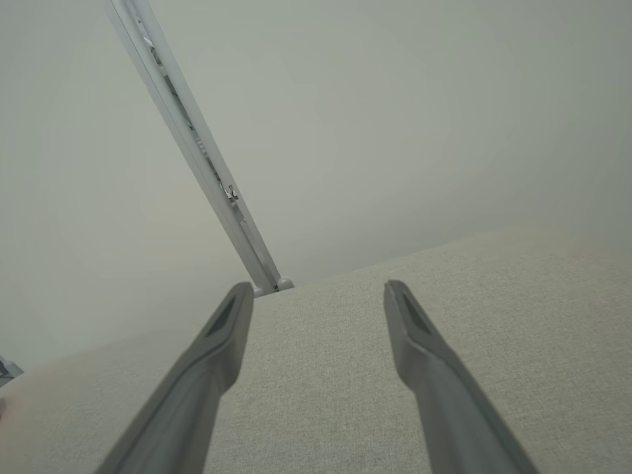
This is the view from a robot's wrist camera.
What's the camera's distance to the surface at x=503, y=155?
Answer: Roughly 658 millimeters.
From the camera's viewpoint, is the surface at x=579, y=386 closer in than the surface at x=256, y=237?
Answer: yes
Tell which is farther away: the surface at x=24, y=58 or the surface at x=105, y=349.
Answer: It's the surface at x=24, y=58.
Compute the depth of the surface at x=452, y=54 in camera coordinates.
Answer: Estimated at 597 millimeters.
